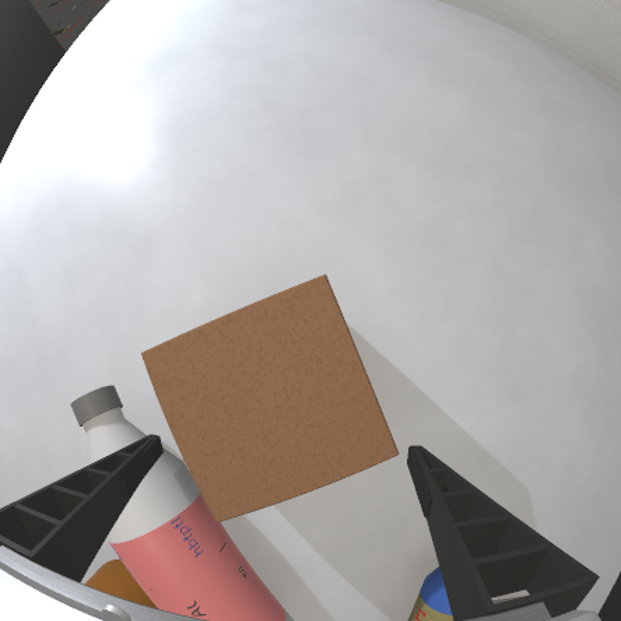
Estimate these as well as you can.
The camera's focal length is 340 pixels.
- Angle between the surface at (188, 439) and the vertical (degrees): 90
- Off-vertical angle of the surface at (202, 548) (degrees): 33
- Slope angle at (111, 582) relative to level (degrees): 90
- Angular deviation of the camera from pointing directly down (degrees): 7
